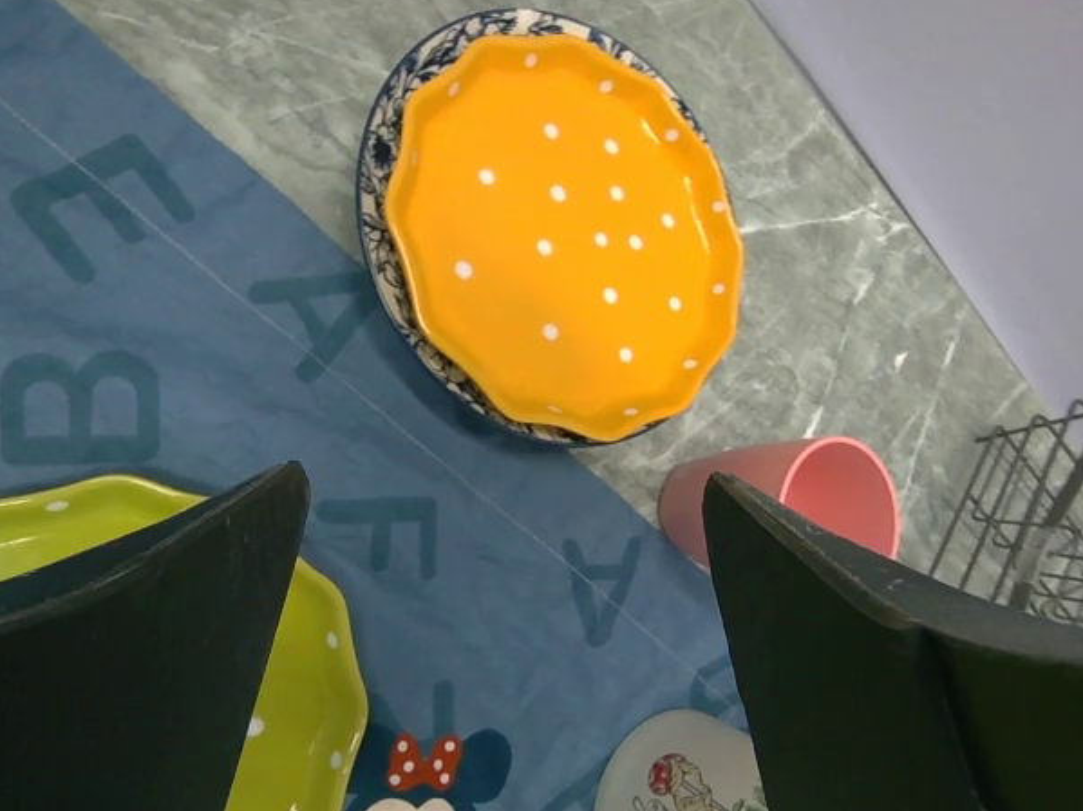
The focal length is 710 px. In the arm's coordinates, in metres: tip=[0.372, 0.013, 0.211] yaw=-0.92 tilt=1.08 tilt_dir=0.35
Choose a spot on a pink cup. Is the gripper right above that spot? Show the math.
Pink cup: pixel (828, 479)
Spot straight below the gripper: (320, 481)
Error right in the image ≈ 0.233 m
Error up in the image ≈ 0.004 m
Image right, in the arm's axes = (cos(yaw), sin(yaw)) = (cos(-0.92), sin(-0.92)) = (0.606, -0.796)
Image up, in the arm's axes = (-sin(yaw), cos(yaw)) = (0.796, 0.606)
Move = error right × image right + error up × image up = 0.233 × (0.606, -0.796) + 0.004 × (0.796, 0.606) = (0.144, -0.183) m
Target = tip + move = (0.372, 0.013) + (0.144, -0.183) = (0.516, -0.170) m
Length of the move = √(0.144² + (-0.183)²) = 0.233 m
Lined up (within 0.02 m)? 0.233 ≥ 0.02, so no
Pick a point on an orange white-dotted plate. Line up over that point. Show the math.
Orange white-dotted plate: pixel (559, 217)
Spot straight below the gripper: (320, 481)
Error right in the image ≈ 0.102 m
Error up in the image ≈ 0.130 m
Image right, in the arm's axes = (cos(yaw), sin(yaw)) = (cos(-0.92), sin(-0.92)) = (0.606, -0.796)
Image up, in the arm's axes = (-sin(yaw), cos(yaw)) = (0.796, 0.606)
Move = error right × image right + error up × image up = 0.102 × (0.606, -0.796) + 0.130 × (0.796, 0.606) = (0.165, -0.002) m
Target = tip + move = (0.372, 0.013) + (0.165, -0.002) = (0.537, 0.011) m
Length of the move = √(0.165² + (-0.002)²) = 0.165 m
Lined up before the move (within 0.02 m)? 0.165 ≥ 0.02, so no
